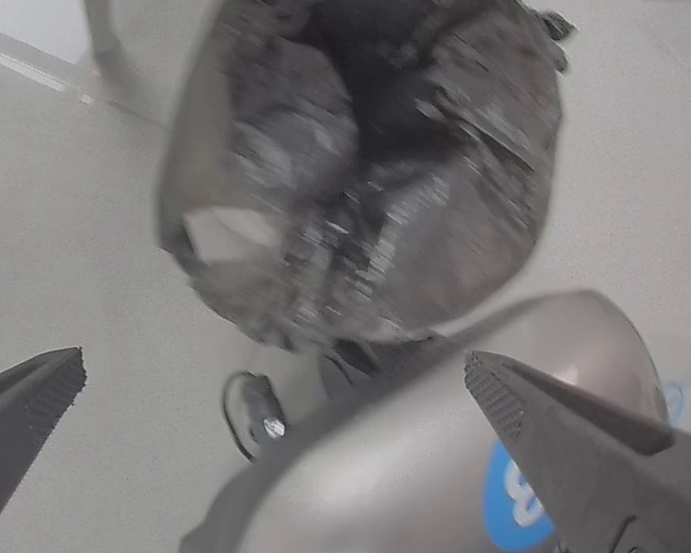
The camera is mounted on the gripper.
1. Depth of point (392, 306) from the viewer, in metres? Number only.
0.192
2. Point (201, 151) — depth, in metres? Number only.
0.159
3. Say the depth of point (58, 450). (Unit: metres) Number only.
0.332
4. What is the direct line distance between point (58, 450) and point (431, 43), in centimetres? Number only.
46.2
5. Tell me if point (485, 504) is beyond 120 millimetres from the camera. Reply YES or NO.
YES
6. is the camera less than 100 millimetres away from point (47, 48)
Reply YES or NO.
NO
